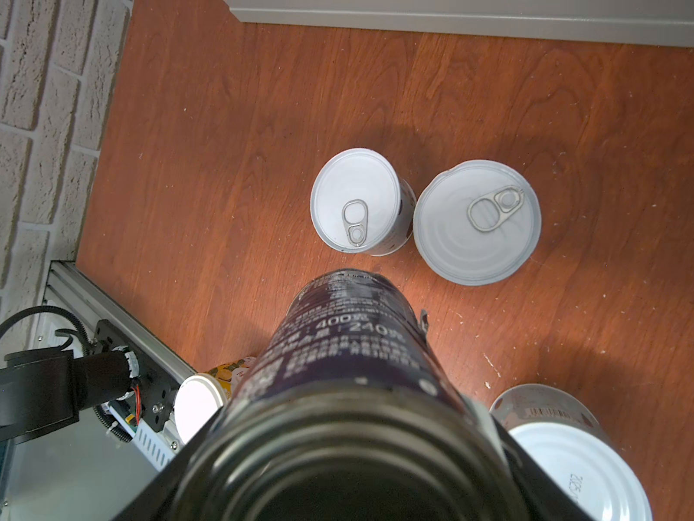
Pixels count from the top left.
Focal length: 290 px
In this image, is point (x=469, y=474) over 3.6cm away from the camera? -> yes
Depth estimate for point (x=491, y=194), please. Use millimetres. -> About 182mm from the camera.
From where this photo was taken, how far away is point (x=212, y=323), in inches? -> 14.7in or so.
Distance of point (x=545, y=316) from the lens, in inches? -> Approximately 8.6in.
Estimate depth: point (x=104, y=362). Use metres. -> That's 0.393m.
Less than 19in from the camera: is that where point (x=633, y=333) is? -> yes
